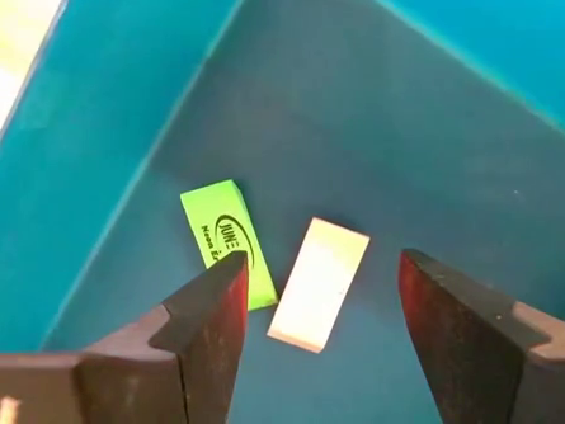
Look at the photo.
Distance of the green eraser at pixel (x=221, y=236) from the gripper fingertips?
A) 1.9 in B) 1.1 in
A)
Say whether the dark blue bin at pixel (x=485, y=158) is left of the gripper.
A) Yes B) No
B)
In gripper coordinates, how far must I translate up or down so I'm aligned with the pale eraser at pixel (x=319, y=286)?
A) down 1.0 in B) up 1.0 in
A)
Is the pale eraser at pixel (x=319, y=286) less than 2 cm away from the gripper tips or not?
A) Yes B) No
B)
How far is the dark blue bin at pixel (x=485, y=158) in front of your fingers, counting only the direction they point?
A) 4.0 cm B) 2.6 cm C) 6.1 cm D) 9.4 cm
A)
